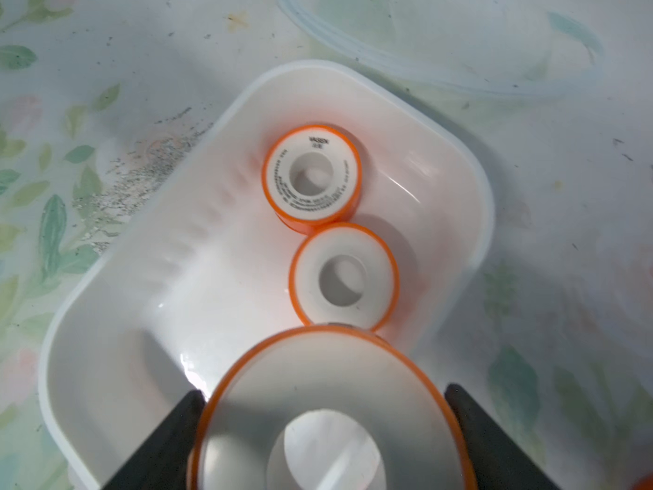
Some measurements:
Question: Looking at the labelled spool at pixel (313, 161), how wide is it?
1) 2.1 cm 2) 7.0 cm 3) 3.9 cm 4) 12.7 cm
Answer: 2

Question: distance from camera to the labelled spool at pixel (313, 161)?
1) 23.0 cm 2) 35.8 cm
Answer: 1

